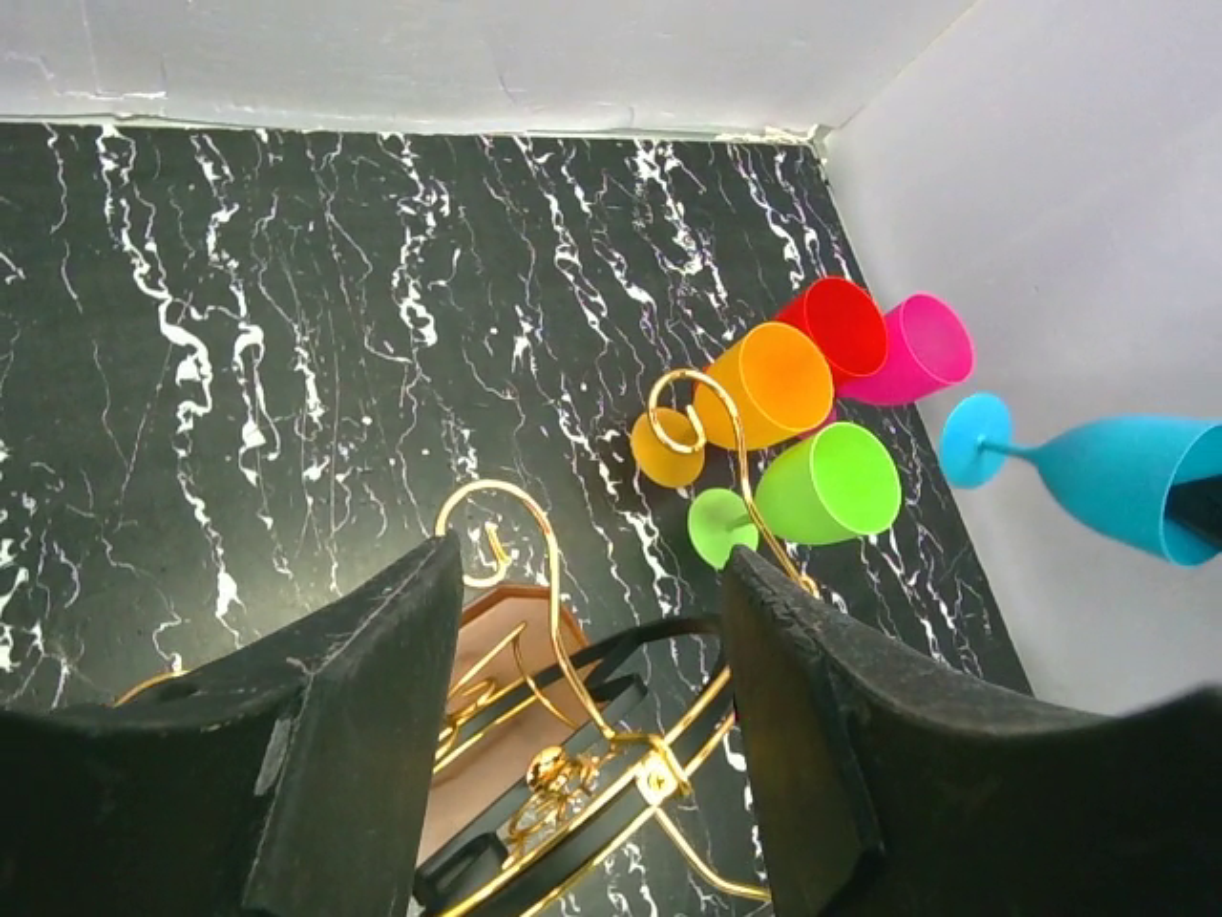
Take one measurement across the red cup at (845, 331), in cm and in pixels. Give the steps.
Real size ≈ 8.5 cm
Edges: (806, 289), (880, 370)
Size in the image = √((880 − 806)² + (370 − 289)²) = 110 px
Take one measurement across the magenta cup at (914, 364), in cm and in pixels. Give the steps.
Real size ≈ 9.9 cm
Edges: (889, 405), (951, 308)
Size in the image = √((951 − 889)² + (405 − 308)²) = 115 px
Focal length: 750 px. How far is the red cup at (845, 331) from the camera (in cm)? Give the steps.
Distance from the camera = focal length × real size / size in the image = 750 × 8.5 / 110 = 58.0 cm
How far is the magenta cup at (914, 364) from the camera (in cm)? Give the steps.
Distance from the camera = focal length × real size / size in the image = 750 × 9.9 / 115 = 64.6 cm
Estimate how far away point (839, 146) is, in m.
0.92
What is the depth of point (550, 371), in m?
0.64
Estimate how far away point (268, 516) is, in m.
0.51
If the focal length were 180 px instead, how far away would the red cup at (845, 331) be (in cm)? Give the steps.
Distance from the camera = focal length × real size / size in the image = 180 × 8.5 / 110 = 13.9 cm
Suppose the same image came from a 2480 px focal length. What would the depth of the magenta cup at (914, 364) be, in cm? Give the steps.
Distance from the camera = focal length × real size / size in the image = 2480 × 9.9 / 115 = 213.5 cm
